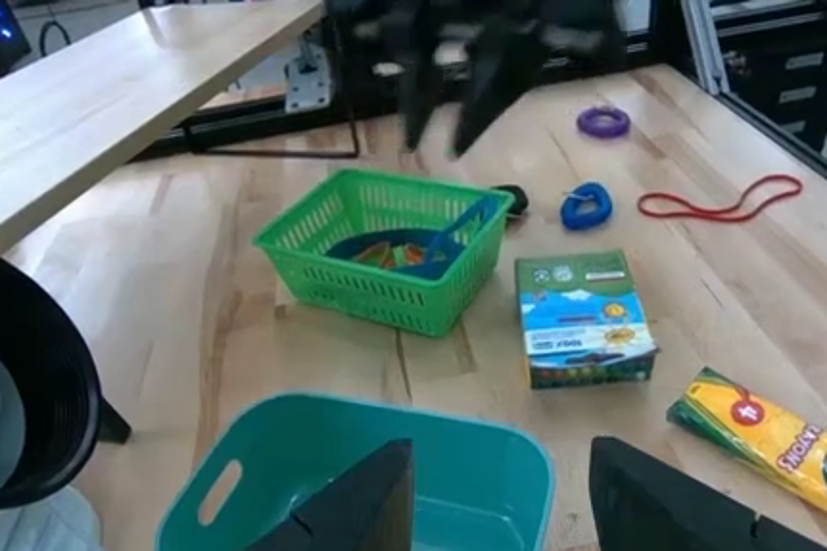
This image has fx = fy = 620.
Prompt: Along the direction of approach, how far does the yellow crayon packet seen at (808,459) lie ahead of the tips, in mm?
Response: ~158 mm

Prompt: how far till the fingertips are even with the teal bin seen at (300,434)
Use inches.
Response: ~7.1 in

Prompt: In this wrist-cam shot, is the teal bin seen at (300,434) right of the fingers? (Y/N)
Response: N

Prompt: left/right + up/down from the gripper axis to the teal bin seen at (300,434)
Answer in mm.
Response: left 85 mm, down 89 mm

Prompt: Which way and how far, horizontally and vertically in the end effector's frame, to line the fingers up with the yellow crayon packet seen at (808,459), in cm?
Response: right 15.8 cm, down 9.1 cm

